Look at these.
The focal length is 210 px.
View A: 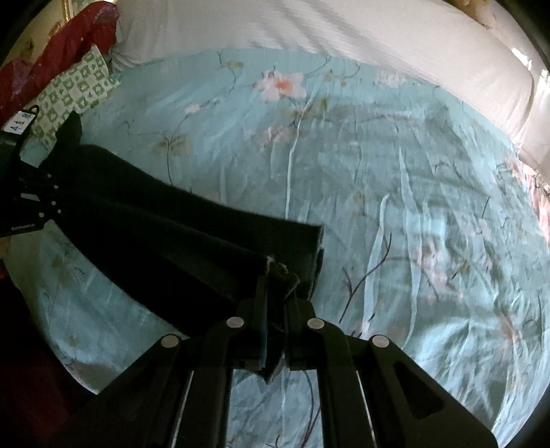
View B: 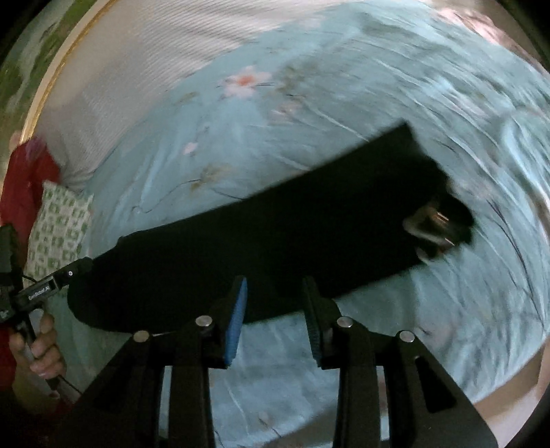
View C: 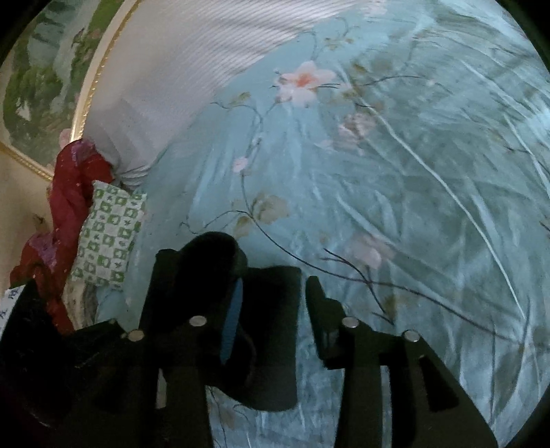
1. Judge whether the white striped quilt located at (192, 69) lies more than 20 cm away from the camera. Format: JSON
{"estimate": true}
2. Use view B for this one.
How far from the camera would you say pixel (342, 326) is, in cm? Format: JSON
{"estimate_cm": 7}
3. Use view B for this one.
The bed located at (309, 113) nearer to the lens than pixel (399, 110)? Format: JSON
{"estimate": false}
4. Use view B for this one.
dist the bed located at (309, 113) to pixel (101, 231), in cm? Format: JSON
{"estimate_cm": 52}
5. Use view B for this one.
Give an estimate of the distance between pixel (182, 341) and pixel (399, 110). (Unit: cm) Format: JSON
{"estimate_cm": 26}
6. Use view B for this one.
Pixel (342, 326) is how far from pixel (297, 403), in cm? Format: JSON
{"estimate_cm": 12}
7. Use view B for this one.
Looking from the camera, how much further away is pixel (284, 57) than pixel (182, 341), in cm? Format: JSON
{"estimate_cm": 25}
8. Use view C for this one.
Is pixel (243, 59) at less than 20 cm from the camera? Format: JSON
{"estimate": false}
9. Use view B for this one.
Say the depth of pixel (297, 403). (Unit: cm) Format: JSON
{"estimate_cm": 13}
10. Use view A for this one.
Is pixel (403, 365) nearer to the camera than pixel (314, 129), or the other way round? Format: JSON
{"estimate": "pixel (403, 365)"}
